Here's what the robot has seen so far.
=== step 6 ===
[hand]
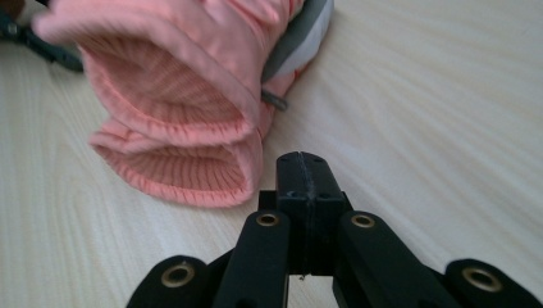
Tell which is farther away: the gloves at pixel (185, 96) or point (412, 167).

point (412, 167)

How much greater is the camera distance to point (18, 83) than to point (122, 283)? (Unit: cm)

approx. 10.6cm

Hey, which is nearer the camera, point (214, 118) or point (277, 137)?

point (214, 118)

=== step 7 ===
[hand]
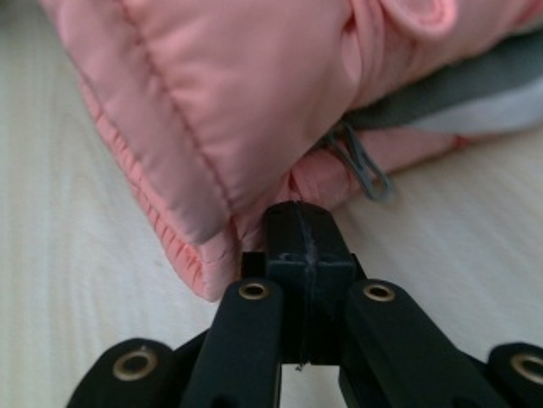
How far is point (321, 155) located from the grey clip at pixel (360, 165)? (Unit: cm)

approx. 1.3cm

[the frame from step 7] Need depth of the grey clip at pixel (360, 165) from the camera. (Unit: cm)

approx. 11.6cm

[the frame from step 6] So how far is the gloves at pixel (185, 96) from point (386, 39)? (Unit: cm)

approx. 17.0cm

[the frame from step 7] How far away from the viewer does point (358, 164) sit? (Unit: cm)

approx. 11.6cm

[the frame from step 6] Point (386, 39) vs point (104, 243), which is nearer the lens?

point (104, 243)

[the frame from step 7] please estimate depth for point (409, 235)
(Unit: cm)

approx. 12.8cm

